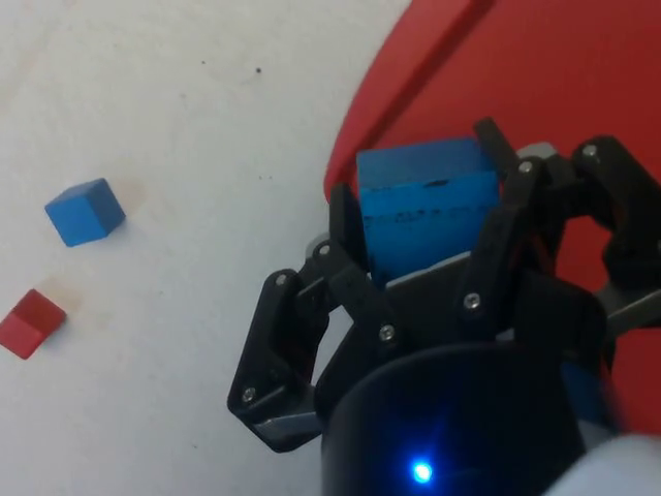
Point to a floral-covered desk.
floral-covered desk not visible
what depth is the spot at pixel (290, 91) at
In inches, please.
around 14.1 inches
In three-dimensional space, how far apart are the spot at pixel (158, 118) and the blue cube at (84, 211) in inches?
around 2.7 inches
